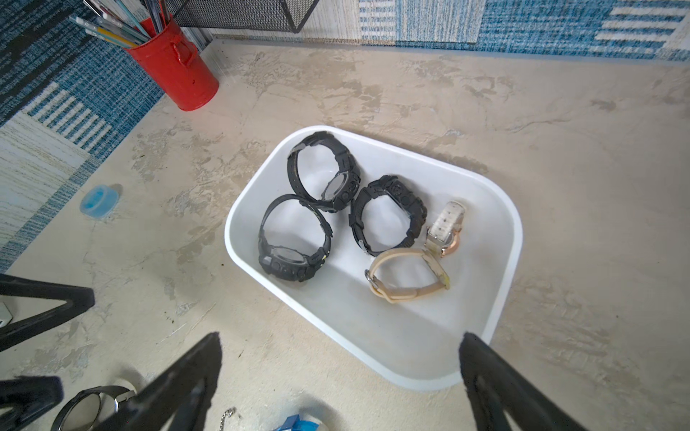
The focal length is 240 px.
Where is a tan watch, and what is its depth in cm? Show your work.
Pixel: (394, 295)
Edges: (370, 283), (439, 263)
Span in the image = sqrt((439 - 370)^2 + (283 - 263)^2) = 72 px
Physical span ≈ 6.5 cm
Depth = focal length * physical span / span in the image = 240 * 6.5 / 72 = 21.7 cm
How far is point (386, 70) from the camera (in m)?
0.397
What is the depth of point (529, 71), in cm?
32.8
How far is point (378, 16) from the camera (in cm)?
41.9
